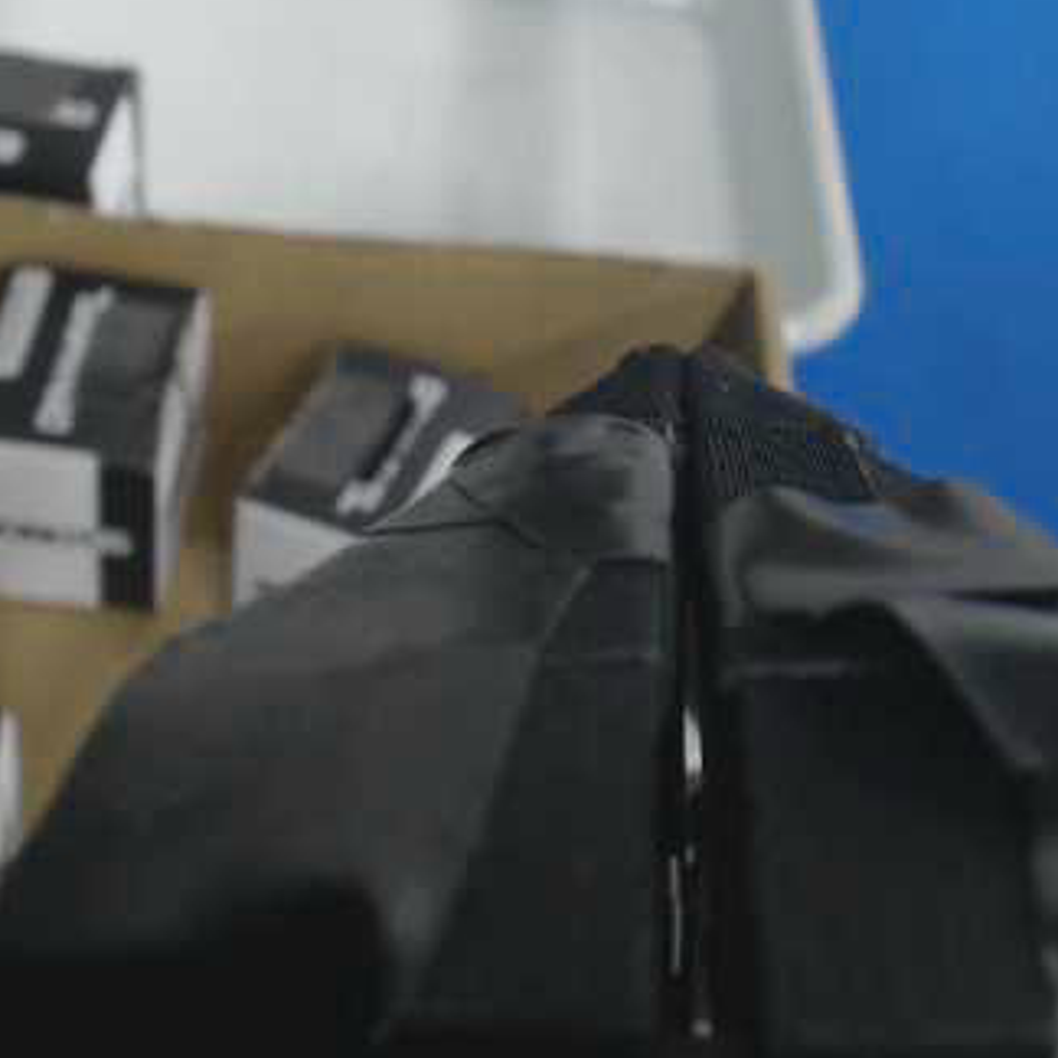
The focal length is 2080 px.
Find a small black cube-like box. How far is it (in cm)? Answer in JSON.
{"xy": [70, 422], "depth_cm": 44.9}
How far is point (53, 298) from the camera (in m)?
0.475
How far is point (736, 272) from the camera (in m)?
0.493
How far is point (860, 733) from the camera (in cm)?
8.7
